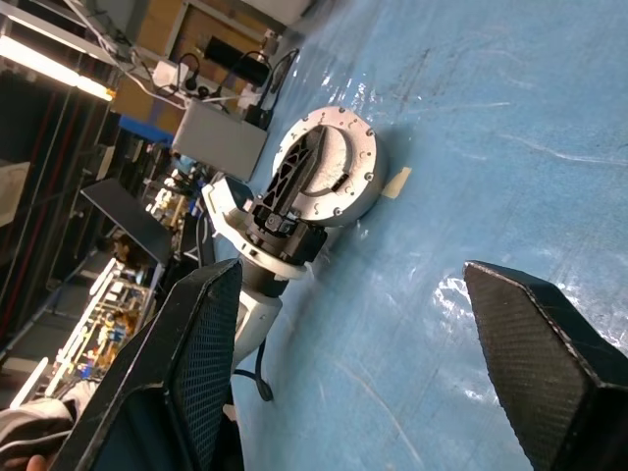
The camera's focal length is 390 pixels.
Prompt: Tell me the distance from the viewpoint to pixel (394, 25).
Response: 37.4 cm

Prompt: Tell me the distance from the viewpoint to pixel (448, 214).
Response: 20.4 cm

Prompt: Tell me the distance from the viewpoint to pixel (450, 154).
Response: 22.2 cm

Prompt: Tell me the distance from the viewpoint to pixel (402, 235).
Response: 23.5 cm

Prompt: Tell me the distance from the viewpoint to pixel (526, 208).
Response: 16.2 cm

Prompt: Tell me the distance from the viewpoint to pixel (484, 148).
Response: 19.9 cm

